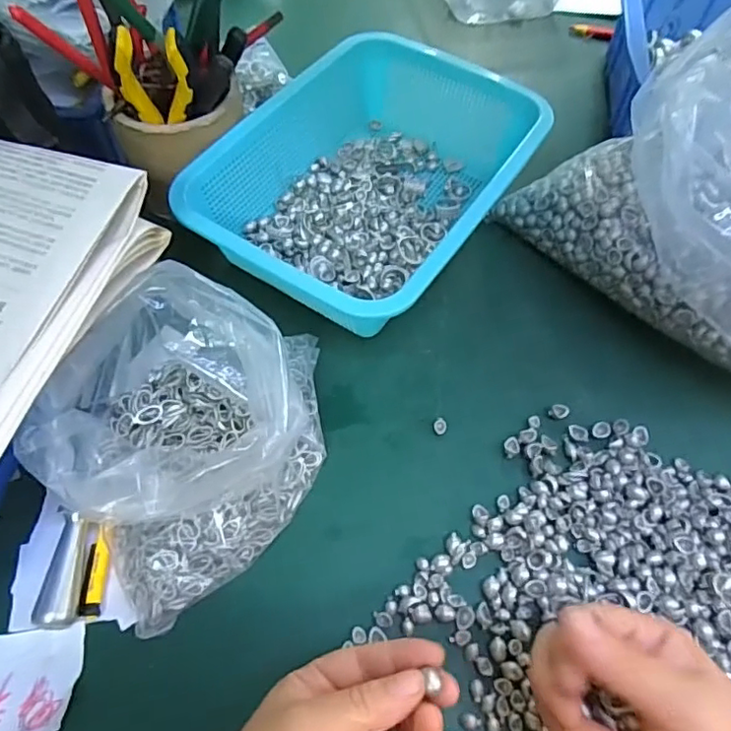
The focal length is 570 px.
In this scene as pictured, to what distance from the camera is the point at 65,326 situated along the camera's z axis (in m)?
0.292

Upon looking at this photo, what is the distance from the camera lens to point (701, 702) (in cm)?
22.6

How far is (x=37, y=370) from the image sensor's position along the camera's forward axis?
0.281 m

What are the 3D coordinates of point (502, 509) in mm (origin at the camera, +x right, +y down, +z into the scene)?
(85, 90, 356)

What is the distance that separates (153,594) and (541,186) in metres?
0.401

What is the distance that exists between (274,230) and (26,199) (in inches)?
7.28

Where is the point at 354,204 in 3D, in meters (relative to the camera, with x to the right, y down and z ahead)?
(-0.009, -0.132, 0.471)

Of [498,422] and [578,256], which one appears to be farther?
[578,256]

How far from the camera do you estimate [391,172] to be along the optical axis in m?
0.500

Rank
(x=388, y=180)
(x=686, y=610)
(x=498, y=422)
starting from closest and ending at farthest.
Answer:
(x=686, y=610) < (x=498, y=422) < (x=388, y=180)

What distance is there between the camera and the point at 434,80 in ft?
1.636

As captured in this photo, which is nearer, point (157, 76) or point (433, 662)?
point (433, 662)

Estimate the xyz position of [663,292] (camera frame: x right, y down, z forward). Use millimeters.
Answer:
(203, -50, 390)

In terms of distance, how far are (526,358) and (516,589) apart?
16.2cm

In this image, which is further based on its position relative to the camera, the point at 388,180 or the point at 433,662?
the point at 388,180

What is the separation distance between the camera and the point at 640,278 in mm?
401

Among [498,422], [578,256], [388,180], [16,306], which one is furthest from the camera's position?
[388,180]

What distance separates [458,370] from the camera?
0.409 metres

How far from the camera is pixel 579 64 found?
60.4 cm

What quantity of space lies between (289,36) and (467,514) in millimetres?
587

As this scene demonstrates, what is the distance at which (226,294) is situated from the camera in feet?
1.074

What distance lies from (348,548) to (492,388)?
0.148m

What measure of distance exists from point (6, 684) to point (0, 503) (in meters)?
0.103
